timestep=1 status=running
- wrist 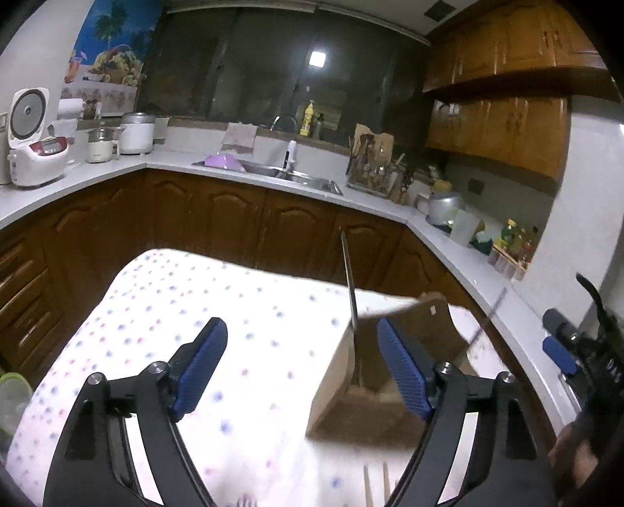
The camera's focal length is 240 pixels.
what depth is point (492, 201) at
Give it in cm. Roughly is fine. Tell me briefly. The camera is separated from point (492, 201) by 108 cm.
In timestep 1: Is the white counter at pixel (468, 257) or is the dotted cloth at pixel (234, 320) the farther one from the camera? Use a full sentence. Of the white counter at pixel (468, 257) and the dotted cloth at pixel (234, 320), the more remote from the camera is the white counter.
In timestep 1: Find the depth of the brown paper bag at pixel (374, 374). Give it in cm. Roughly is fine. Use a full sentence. The estimated depth of the brown paper bag at pixel (374, 374) from the camera is 22 cm.
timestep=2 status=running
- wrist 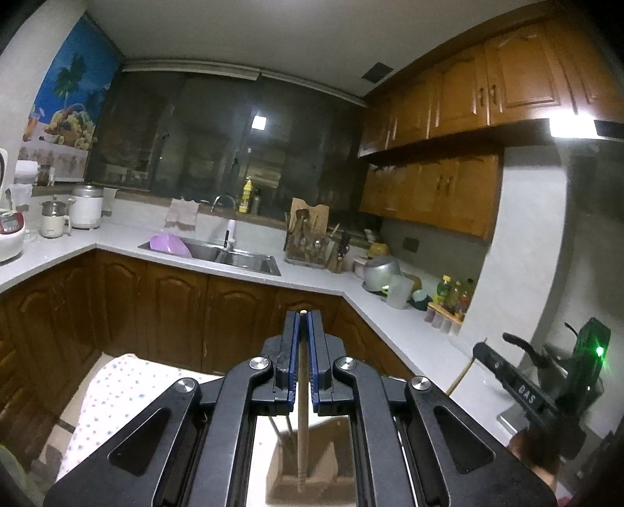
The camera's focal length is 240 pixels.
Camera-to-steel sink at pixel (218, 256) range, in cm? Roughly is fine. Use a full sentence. Looking through the camera, the steel sink at pixel (218, 256) is about 139 cm away.
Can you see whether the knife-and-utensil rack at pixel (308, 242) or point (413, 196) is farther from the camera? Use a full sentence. Checking the knife-and-utensil rack at pixel (308, 242) against point (413, 196), the farther from the camera turns out to be the knife-and-utensil rack at pixel (308, 242).
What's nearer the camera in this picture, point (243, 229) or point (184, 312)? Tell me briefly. Depth-wise, of point (243, 229) and point (184, 312), the nearer is point (184, 312).
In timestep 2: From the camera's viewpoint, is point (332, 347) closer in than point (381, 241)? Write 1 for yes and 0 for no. 1
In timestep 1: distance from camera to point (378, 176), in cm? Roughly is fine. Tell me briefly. The camera is separated from point (378, 176) by 140 cm.
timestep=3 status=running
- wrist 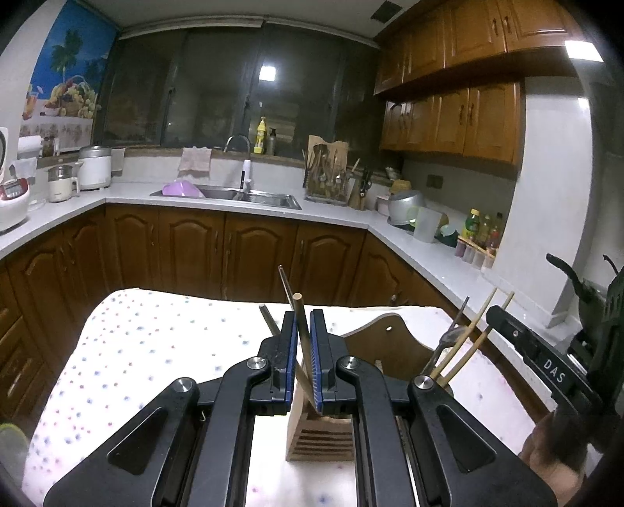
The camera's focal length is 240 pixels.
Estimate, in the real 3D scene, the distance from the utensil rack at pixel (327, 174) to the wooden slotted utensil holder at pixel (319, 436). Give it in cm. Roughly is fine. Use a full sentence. The distance of the utensil rack at pixel (327, 174) from the wooden slotted utensil holder at pixel (319, 436) is about 144 cm.
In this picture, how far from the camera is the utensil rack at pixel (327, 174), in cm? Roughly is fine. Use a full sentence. The distance between the lens and the utensil rack at pixel (327, 174) is 144 cm.
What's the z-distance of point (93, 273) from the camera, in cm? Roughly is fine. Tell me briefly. The distance from the camera to point (93, 273) is 91 cm.
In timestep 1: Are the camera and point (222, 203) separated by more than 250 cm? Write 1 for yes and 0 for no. 0
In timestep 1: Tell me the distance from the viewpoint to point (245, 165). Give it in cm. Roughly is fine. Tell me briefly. Point (245, 165) is at a depth of 146 cm.
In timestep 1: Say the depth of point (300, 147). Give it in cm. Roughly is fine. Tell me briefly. The distance from the camera to point (300, 147) is 149 cm.
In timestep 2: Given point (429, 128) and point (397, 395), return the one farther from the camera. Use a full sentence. Of the pair point (429, 128) and point (397, 395), the one farther out is point (429, 128).
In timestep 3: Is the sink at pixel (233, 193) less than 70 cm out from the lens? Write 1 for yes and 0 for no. 0
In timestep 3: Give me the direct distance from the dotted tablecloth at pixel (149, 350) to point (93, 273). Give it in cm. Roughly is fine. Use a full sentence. The straight-line distance between the dotted tablecloth at pixel (149, 350) and point (93, 273) is 104 cm.
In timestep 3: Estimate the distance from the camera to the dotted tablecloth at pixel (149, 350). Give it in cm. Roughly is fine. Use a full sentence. The range from the camera to the dotted tablecloth at pixel (149, 350) is 30 cm.
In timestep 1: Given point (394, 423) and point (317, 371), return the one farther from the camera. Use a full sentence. Of point (394, 423) and point (317, 371), the more remote from the camera is point (317, 371).
